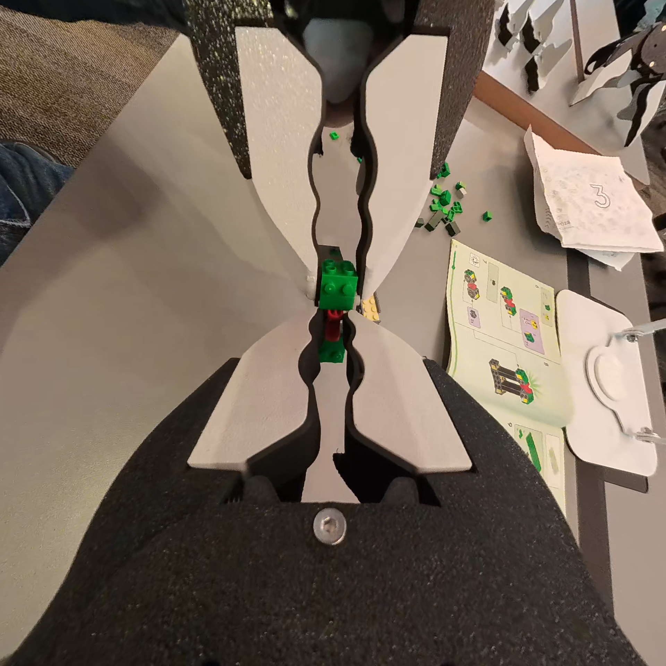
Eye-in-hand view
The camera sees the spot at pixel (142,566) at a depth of 4.4 cm.
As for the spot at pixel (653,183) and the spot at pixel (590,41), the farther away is the spot at pixel (653,183).
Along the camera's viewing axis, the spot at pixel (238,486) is 6.1 cm out.
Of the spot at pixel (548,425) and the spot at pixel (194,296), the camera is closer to the spot at pixel (194,296).
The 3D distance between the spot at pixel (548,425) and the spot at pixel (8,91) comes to 156.7 cm.
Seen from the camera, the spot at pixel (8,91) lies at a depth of 83.8 cm.
